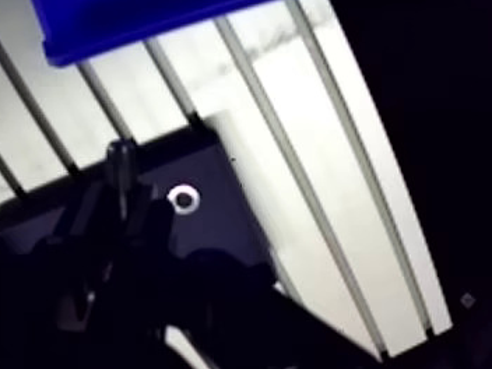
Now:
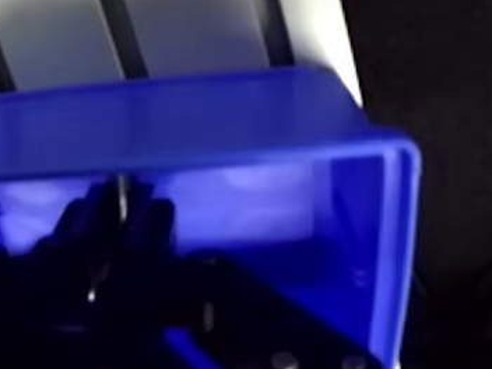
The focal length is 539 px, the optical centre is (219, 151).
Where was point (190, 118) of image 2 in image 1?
out of view
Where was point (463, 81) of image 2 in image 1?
out of view
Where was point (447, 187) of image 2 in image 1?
[422, 84]
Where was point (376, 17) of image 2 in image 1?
out of view
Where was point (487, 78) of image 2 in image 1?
out of view
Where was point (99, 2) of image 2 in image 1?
out of view
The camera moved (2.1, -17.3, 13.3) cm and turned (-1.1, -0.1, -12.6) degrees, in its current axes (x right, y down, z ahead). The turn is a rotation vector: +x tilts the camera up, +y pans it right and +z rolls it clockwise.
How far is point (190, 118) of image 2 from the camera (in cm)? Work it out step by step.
In image 1: out of view, so can't triangulate
Depth: about 14.0 cm
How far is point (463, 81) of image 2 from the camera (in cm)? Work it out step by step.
In image 1: out of view, so can't triangulate
Depth: about 112.9 cm
